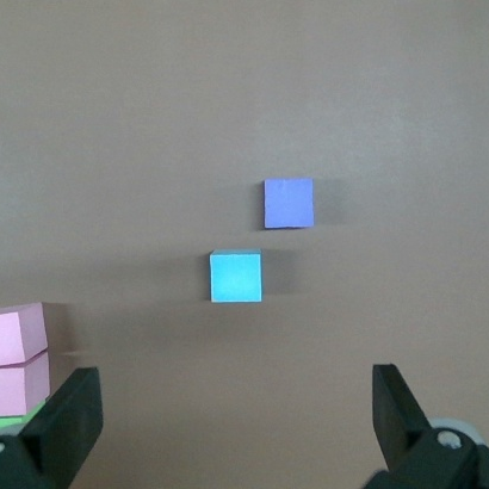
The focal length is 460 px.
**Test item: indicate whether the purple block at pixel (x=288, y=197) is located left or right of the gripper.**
Right.

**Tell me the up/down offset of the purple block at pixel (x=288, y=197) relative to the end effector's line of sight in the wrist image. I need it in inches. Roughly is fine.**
Up 1 in.

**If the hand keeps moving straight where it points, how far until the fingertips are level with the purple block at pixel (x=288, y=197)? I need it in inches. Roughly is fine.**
16 in.

